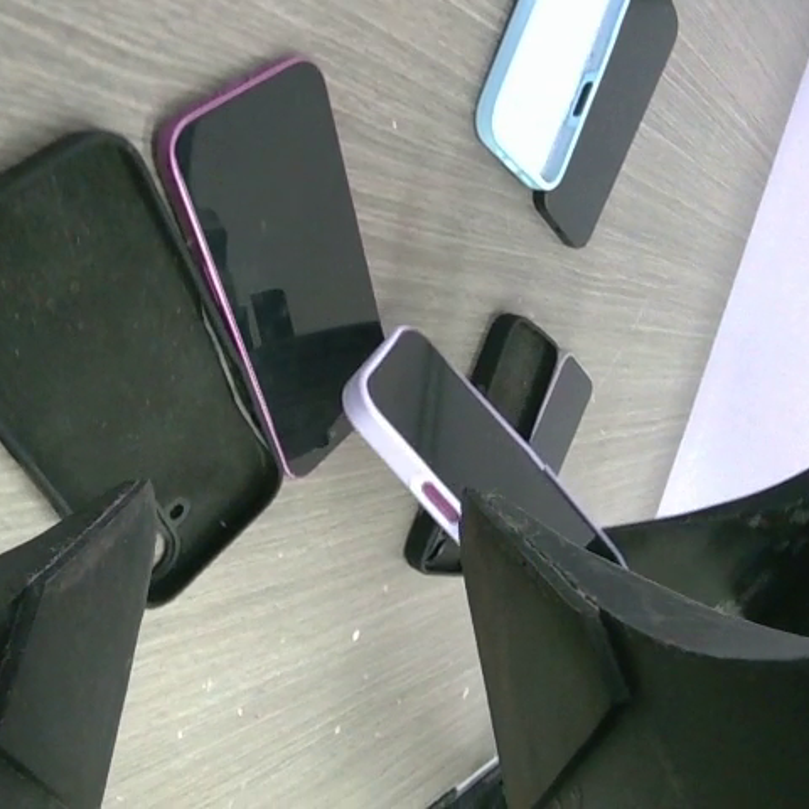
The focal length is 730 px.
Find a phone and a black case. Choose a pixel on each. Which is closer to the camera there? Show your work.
Phone: at (250, 150), depth ≈ 23.1 cm
Black case: at (41, 278), depth ≈ 19.7 cm
Depths: 19.7 < 23.1
Answer: black case
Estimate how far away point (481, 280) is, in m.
0.373
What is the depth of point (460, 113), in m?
0.319
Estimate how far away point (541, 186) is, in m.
0.369
